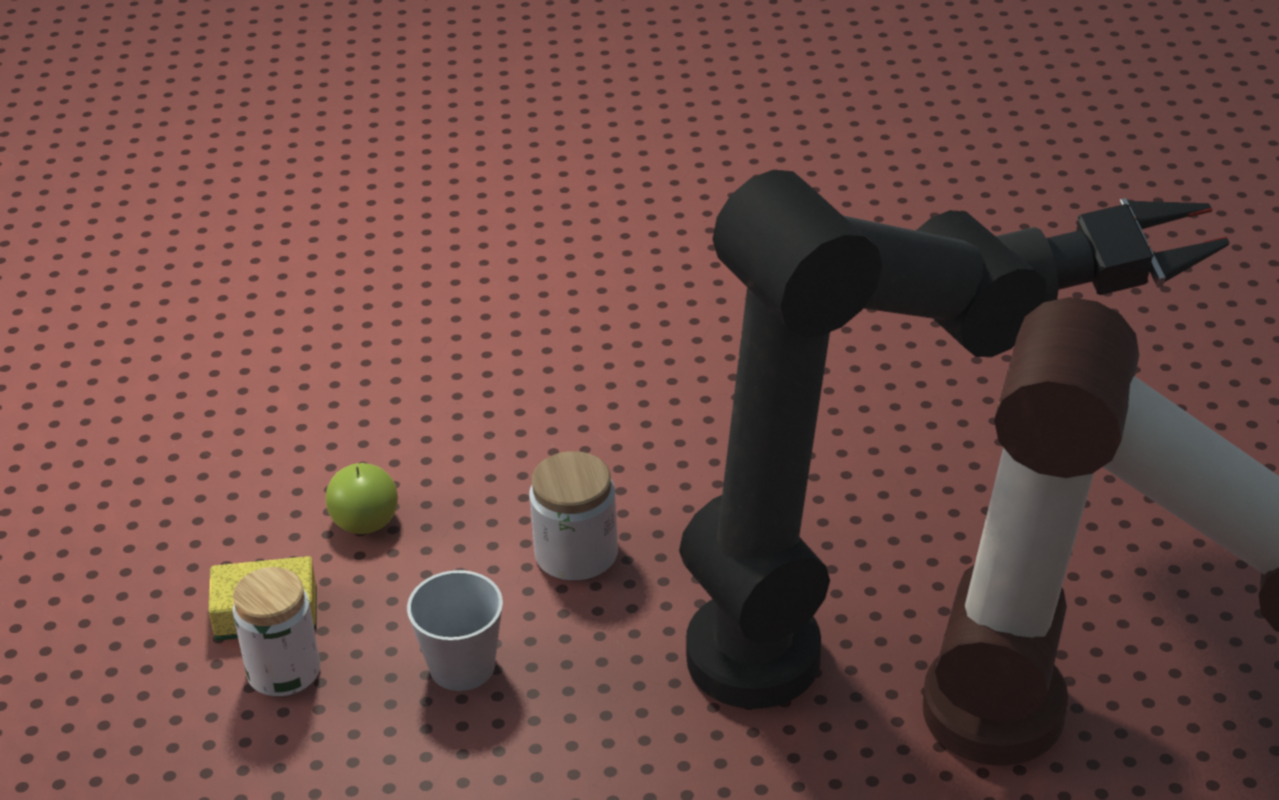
The distance from the camera to the cup at <452, 618> comes out to 2.08 metres.
Taking the jar at <574, 516> as the reference, the spot at pixel <1164, 325> is farther away by 0.32 metres.
Depth comparison of the spot at pixel <968, 667> and the spot at pixel <136, 218>: the farther is the spot at pixel <136, 218>.
